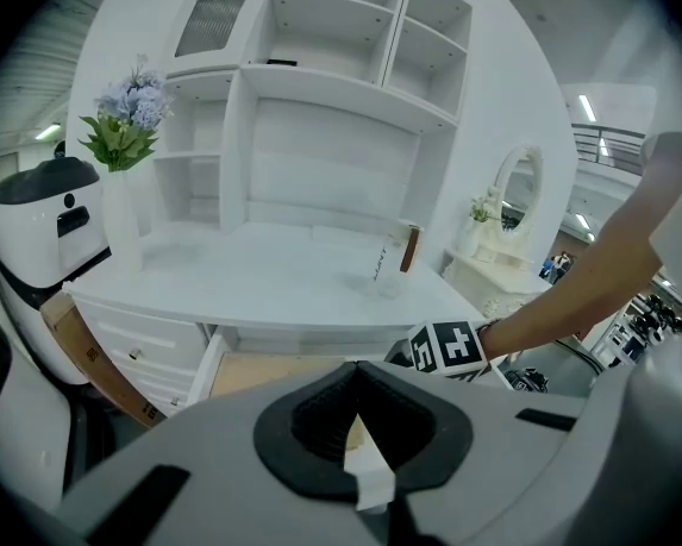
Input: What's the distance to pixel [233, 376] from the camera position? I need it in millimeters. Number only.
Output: 235
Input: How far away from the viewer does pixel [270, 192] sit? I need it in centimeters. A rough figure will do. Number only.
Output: 70
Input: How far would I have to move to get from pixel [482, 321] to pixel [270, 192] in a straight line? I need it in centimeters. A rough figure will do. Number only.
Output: 86
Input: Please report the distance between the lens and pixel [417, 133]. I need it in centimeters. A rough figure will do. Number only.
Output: 64
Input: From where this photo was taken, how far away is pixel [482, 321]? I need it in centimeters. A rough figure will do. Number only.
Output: 36
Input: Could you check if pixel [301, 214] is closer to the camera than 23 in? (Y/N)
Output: N
